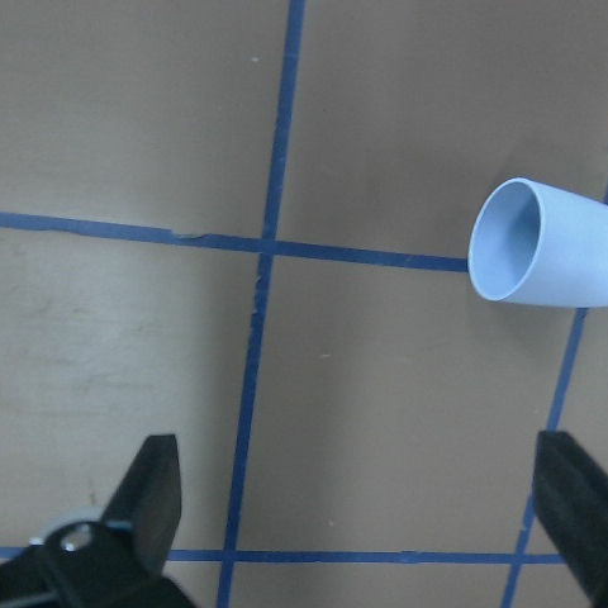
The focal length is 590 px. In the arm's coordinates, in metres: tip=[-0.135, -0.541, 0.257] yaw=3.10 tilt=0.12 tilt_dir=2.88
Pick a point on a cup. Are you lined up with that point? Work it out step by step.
Cup: at (549, 246)
Spot straight below the gripper: (293, 274)
Error right in the image ≈ 0.142 m
Error up in the image ≈ 0.025 m
Image right, in the arm's axes = (cos(yaw), sin(yaw)) = (cos(3.10), sin(3.10)) = (-0.999, 0.042)
Image up, in the arm's axes = (-sin(yaw), cos(yaw)) = (-0.042, -0.999)
Move = error right · image right + error up · image up = 0.142 · (-0.999, 0.042) + 0.025 · (-0.042, -0.999) = (-0.143, -0.019) m
Goal = tip + move = (-0.135, -0.541) + (-0.143, -0.019) = (-0.278, -0.560) m
Distance to move = √((-0.143)² + (-0.019)²) = 0.144 m
Lined up (within 0.02 m)? 0.144 ≥ 0.02, so no
